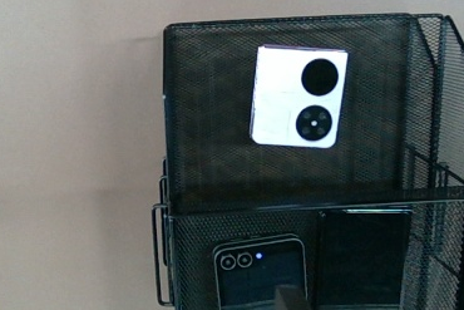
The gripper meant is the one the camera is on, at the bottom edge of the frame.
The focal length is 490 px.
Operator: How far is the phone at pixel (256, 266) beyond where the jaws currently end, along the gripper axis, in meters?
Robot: Close to 0.208m.
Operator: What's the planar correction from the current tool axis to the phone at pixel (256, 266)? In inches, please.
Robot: It's 3.2in to the right and 3.1in down in the gripper's frame.
